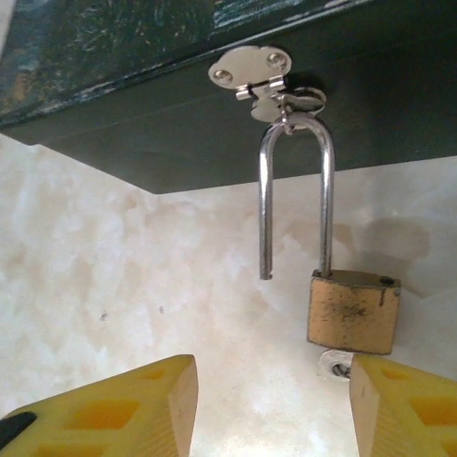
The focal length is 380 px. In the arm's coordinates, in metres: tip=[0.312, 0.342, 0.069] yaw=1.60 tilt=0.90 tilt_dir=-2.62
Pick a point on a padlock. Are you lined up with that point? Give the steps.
Padlock: pixel (352, 304)
Going straight down, the gripper lands at: (351, 366)
Error right in the picture ≈ 0.009 m
Error up in the picture ≈ 0.020 m
Picture right, in the arm's axes = (cos(yaw), sin(yaw)) = (cos(1.60), sin(1.60)) = (-0.029, 1.000)
Picture up, in the arm's axes = (-sin(yaw), cos(yaw)) = (-1.000, -0.029)
Move = error right × picture right + error up × picture up = 0.009 × (-0.029, 1.000) + 0.020 × (-1.000, -0.029) = (-0.020, 0.008) m
Goal = tip + move = (0.312, 0.342) + (-0.020, 0.008) = (0.292, 0.350) m
Length of the move = √((-0.020)² + 0.008²) = 0.022 m
Lined up (within 0.02 m)? 0.022 ≥ 0.02, so no
